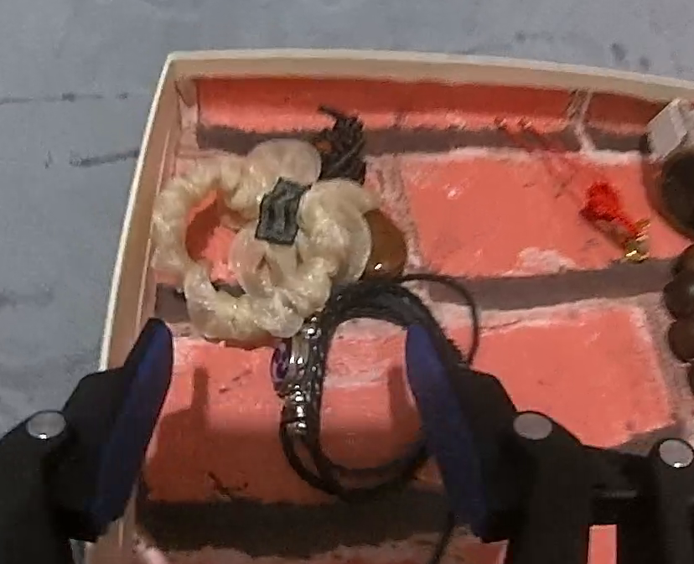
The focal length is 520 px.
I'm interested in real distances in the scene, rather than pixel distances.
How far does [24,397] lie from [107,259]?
6.3 cm

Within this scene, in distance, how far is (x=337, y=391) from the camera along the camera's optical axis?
0.170 m

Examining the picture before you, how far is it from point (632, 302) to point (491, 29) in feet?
0.622

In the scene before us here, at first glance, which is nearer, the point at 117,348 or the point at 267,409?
the point at 117,348

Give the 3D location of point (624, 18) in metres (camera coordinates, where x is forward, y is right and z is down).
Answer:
(0.325, 0.226, -0.192)

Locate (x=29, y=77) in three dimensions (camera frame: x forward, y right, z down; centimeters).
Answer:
(22.7, -17.3, -10.7)

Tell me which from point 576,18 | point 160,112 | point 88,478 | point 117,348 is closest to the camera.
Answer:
point 88,478

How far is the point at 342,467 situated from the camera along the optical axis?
0.518 ft

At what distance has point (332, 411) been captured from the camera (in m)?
0.167

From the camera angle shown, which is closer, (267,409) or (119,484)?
(119,484)

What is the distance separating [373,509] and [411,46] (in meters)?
0.237

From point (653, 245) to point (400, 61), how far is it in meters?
0.148

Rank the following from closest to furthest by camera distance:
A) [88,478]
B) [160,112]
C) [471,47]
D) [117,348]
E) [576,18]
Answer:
[88,478]
[117,348]
[160,112]
[471,47]
[576,18]

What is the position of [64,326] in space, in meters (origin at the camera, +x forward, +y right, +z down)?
(0.167, -0.100, 0.019)

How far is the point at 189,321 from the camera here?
0.175m

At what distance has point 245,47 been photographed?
0.257m

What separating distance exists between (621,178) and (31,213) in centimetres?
27.9

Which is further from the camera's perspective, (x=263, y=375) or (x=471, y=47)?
(x=471, y=47)

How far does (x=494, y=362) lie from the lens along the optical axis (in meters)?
0.181

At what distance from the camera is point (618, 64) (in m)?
0.288

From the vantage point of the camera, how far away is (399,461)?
0.161 metres

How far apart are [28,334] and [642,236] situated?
0.263 metres

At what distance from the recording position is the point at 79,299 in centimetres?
17.3
